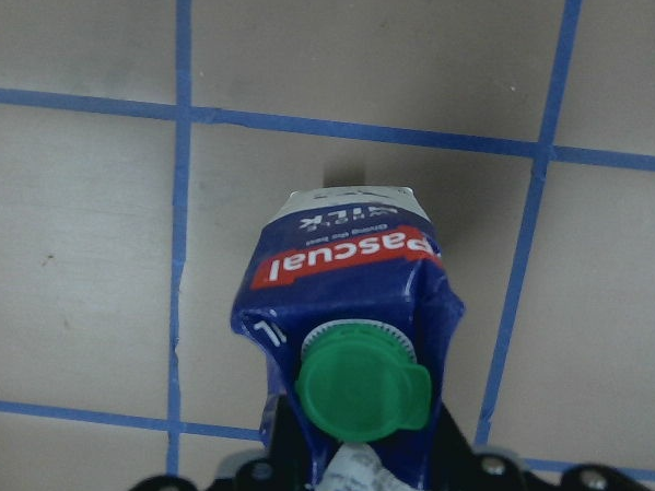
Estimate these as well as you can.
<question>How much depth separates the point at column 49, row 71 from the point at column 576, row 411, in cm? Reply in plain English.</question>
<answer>by 5.8 cm</answer>
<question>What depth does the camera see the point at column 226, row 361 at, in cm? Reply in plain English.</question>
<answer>Roughly 37.9 cm.</answer>
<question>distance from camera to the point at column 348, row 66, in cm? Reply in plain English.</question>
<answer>Looks like 32.1 cm.</answer>
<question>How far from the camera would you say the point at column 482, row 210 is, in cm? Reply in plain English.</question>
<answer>The point at column 482, row 210 sits about 34.4 cm away.</answer>
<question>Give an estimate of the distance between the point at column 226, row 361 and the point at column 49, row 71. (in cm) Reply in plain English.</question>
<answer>That's roughly 23.2 cm.</answer>
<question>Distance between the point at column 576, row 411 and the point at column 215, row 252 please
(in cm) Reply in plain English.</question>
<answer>Best guess: 29.2 cm.</answer>
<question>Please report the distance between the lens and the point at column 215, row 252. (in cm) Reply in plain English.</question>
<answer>Roughly 35.7 cm.</answer>
